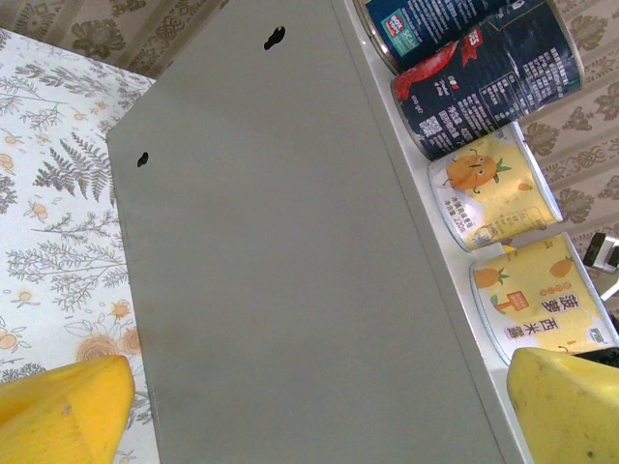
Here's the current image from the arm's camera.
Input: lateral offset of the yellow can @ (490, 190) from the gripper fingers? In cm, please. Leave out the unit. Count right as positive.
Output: +11.2
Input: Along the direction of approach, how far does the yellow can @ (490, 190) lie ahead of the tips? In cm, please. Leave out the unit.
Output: 16.0
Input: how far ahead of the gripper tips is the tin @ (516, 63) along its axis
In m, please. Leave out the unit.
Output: 0.186
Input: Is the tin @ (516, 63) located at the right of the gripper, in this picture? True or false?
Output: True
